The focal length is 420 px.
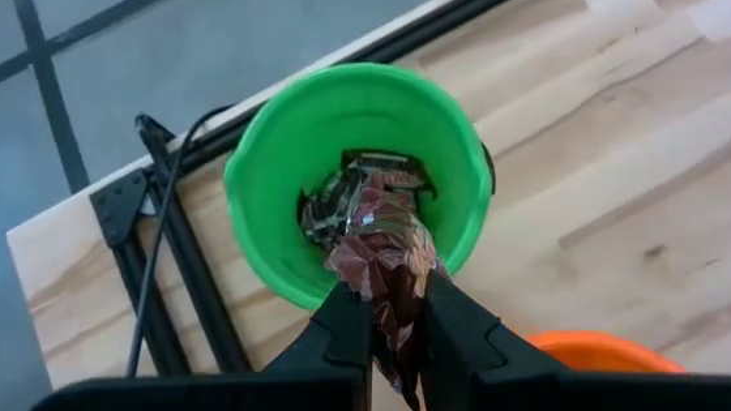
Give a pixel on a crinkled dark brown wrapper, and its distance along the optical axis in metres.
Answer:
[383,269], 0.092 metres

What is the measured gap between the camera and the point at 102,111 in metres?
1.438

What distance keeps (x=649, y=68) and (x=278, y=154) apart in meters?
0.357

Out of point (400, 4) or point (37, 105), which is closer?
point (400, 4)

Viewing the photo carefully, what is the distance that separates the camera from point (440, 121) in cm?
29.0

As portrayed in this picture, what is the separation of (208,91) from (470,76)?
119.3 centimetres

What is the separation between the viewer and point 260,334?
1.287 feet

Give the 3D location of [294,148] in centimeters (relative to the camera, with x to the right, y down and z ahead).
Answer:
(-5.6, -4.5, 33.0)

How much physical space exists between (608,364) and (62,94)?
1806mm

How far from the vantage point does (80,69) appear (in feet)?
4.882

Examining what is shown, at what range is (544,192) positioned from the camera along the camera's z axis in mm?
392

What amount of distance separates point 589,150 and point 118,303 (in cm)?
47.5

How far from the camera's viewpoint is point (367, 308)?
0.081 m

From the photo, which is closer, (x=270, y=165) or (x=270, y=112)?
(x=270, y=112)

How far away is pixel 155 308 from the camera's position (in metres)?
0.394

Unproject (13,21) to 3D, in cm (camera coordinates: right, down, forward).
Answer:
(-134.1, -70.2, 157.4)

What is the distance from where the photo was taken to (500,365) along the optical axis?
0.200 ft

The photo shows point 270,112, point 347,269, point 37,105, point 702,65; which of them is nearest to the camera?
point 347,269
